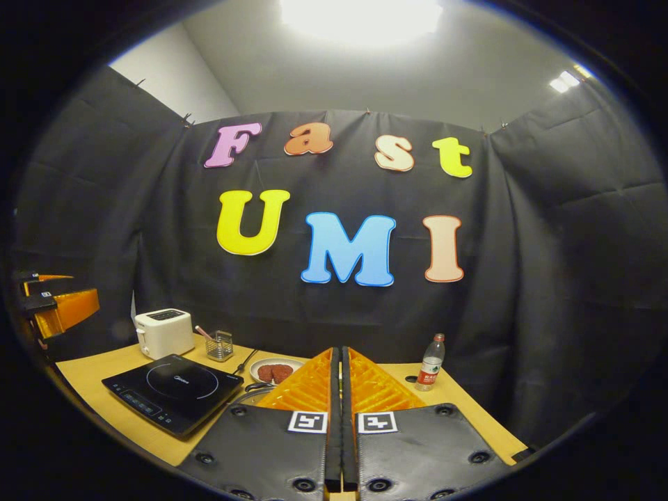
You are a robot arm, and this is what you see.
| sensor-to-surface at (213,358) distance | 62.5 cm. |
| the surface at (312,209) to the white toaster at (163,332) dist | 78.7 cm. |
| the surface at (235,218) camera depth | 92.4 cm. |
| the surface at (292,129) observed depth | 102.6 cm. |
